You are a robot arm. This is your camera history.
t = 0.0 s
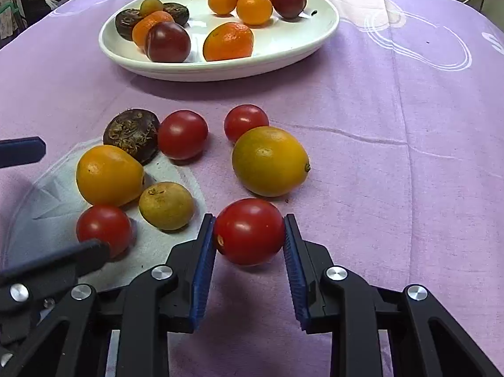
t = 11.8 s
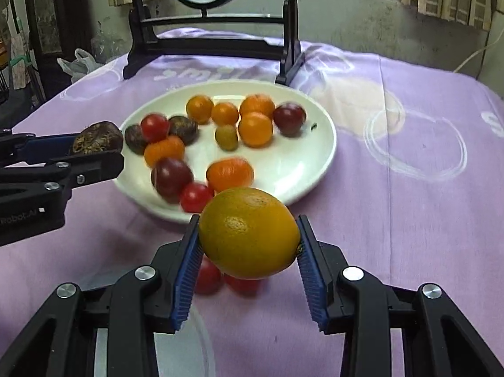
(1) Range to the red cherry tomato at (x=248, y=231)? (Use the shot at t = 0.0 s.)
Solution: The red cherry tomato at (x=248, y=231) sits about 4.0 inches away.
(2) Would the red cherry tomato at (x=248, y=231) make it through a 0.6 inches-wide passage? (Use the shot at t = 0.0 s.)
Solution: no
